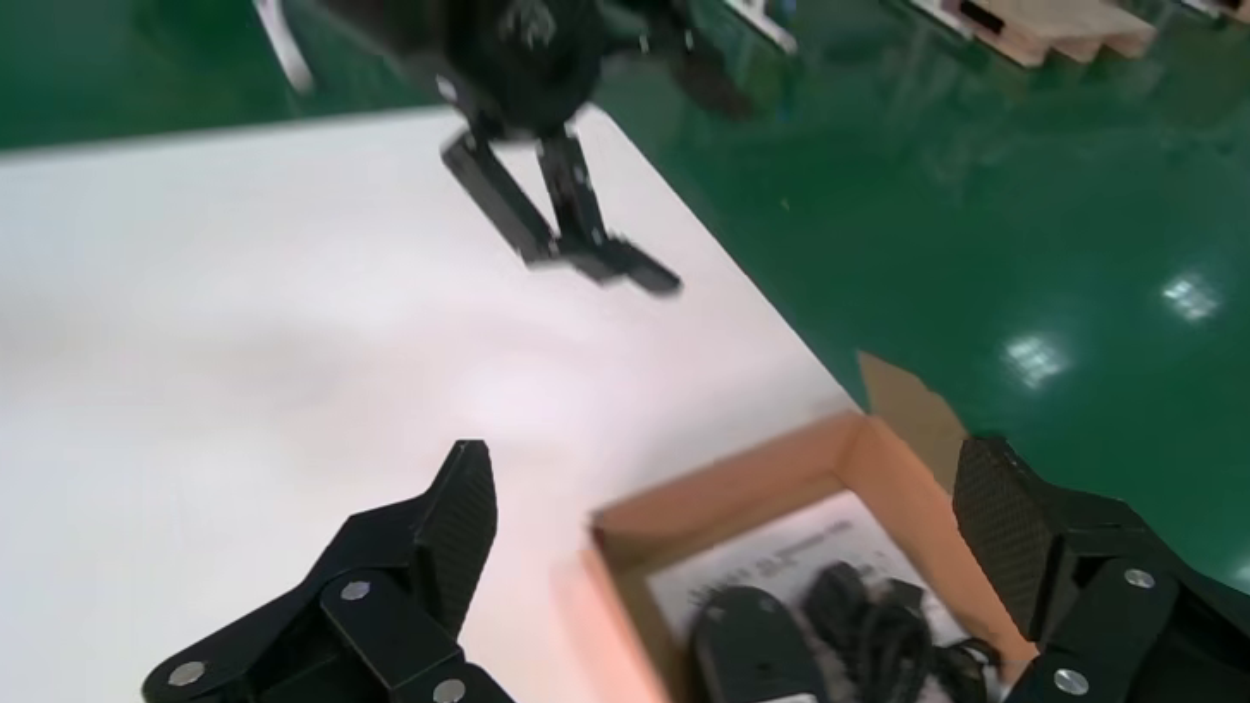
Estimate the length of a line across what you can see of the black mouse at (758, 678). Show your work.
True size ≈ 5.4 cm
Endpoints: (706, 697), (813, 660)
Apparent size = √((813 − 706)² + (697 − 660)²) = 113 px
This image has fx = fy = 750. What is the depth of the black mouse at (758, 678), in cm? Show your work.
Distance from the camera = focal length × true size / apparent size = 750 × 5.4 / 113 = 35.8 cm
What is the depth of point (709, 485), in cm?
40.9
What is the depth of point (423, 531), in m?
0.118
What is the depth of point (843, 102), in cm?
259.5
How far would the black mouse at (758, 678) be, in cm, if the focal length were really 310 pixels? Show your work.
Distance from the camera = focal length × true size / apparent size = 310 × 5.4 / 113 = 14.8 cm
